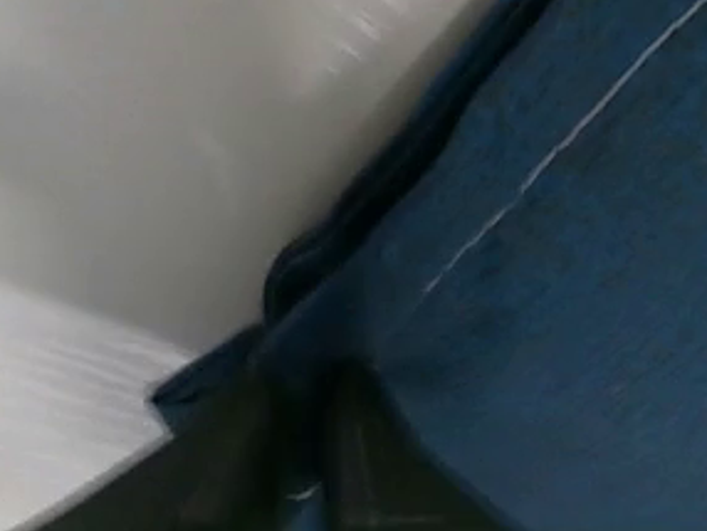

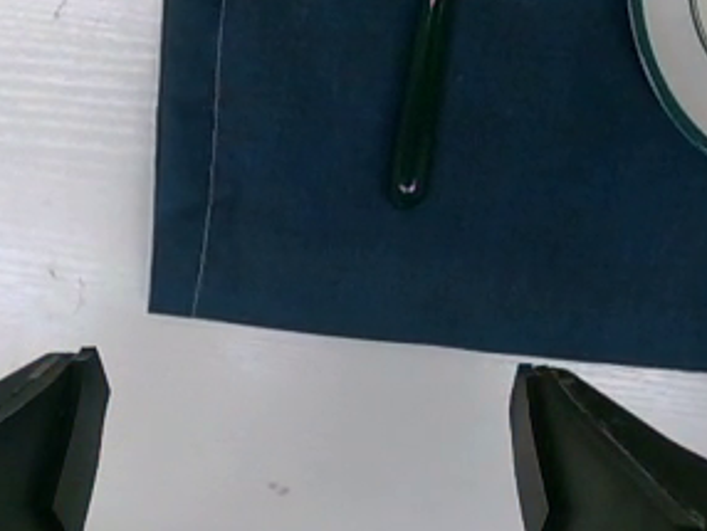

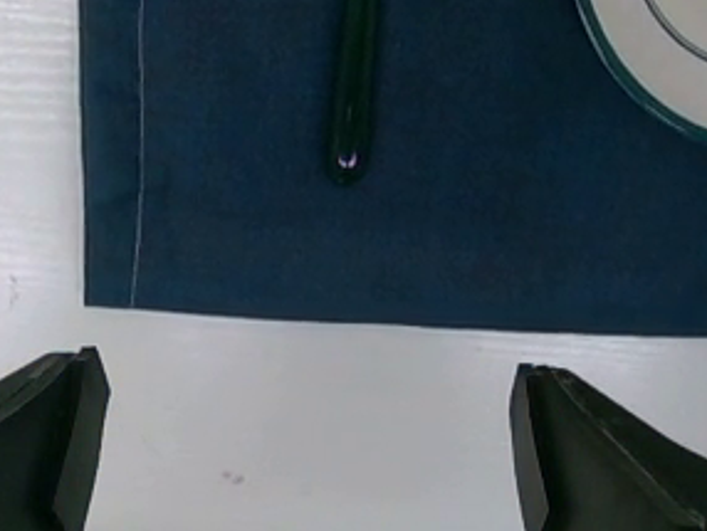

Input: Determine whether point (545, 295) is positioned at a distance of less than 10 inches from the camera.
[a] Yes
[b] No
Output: b
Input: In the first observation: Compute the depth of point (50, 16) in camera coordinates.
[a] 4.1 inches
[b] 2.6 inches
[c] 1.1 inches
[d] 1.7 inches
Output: a
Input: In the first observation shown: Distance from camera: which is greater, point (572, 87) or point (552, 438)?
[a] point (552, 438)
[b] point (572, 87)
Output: a
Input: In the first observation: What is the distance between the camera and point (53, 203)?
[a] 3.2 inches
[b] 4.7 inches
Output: b
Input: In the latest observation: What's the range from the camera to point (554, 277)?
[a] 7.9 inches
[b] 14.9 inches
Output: b
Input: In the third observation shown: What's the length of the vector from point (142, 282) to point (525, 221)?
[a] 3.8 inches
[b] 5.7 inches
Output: b
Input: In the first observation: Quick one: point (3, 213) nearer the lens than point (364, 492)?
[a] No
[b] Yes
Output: a
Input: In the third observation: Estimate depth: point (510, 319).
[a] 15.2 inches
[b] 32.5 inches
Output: a
